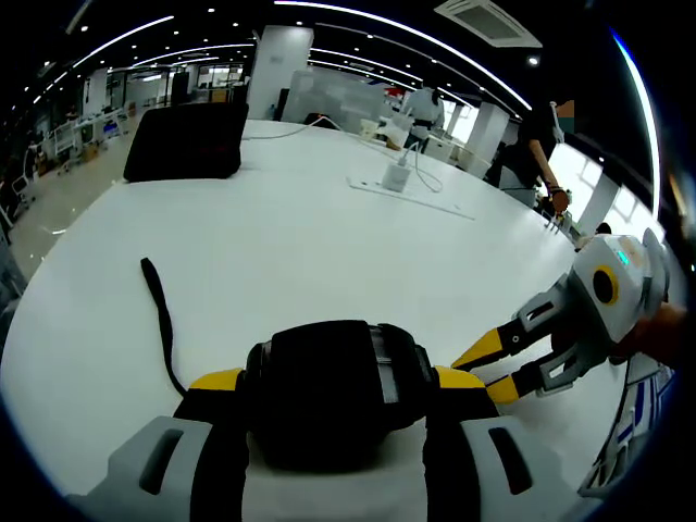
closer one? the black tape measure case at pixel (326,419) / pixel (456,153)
Of the black tape measure case at pixel (326,419) and pixel (456,153), the lower depth value goes to the black tape measure case at pixel (326,419).
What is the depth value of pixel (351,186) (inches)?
The camera sees pixel (351,186) at a depth of 16 in.
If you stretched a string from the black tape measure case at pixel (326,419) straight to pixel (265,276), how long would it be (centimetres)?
The distance separating the black tape measure case at pixel (326,419) and pixel (265,276) is roughly 16 cm.
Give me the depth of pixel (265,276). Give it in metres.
The z-distance from the camera to pixel (265,276) is 0.21 m.
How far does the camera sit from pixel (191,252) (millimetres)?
Pixel (191,252) has a depth from the camera of 203 mm.
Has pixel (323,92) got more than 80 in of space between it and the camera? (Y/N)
N
